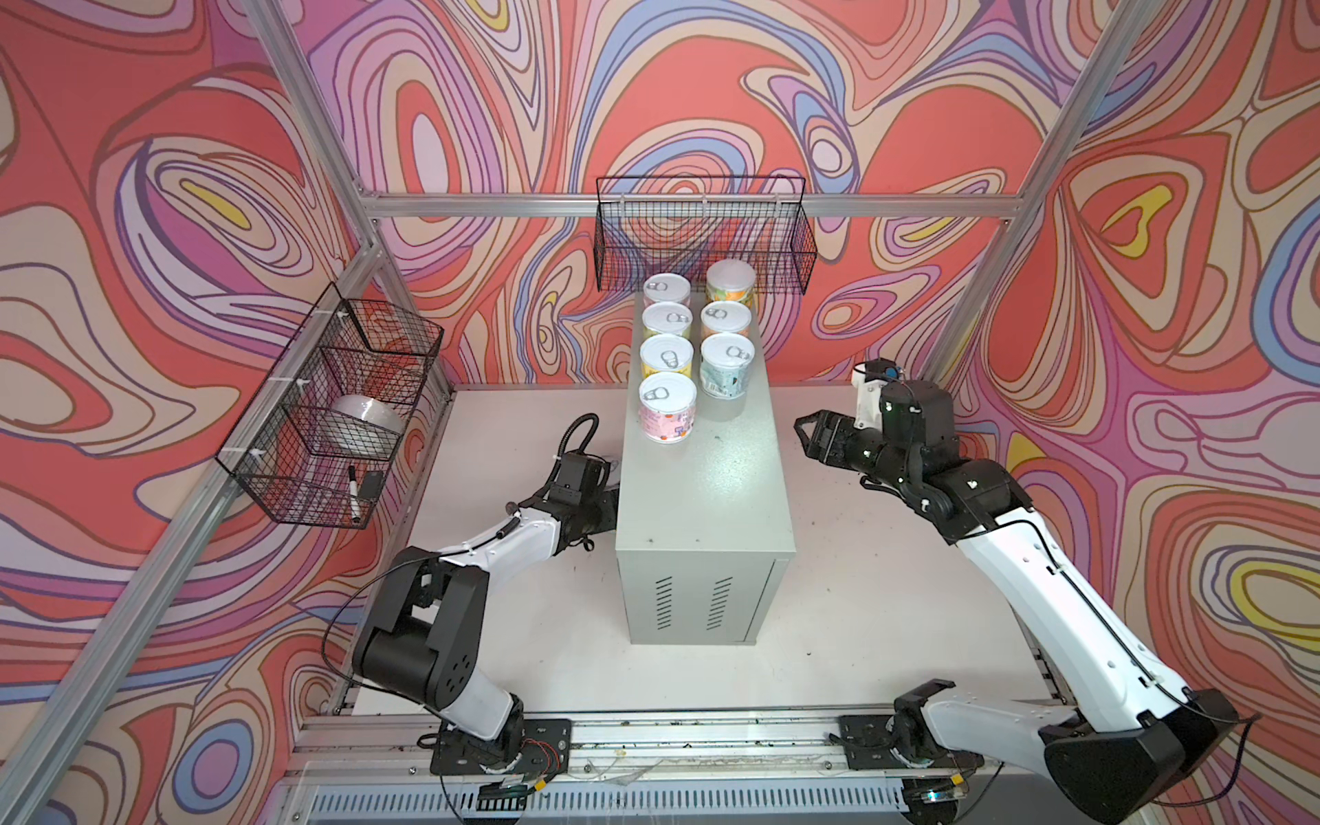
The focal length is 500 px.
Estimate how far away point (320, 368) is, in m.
0.775
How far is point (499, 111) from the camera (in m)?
0.828
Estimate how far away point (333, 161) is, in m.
0.831
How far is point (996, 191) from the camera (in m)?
0.935
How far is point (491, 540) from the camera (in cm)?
54.4
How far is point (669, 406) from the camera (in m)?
0.645
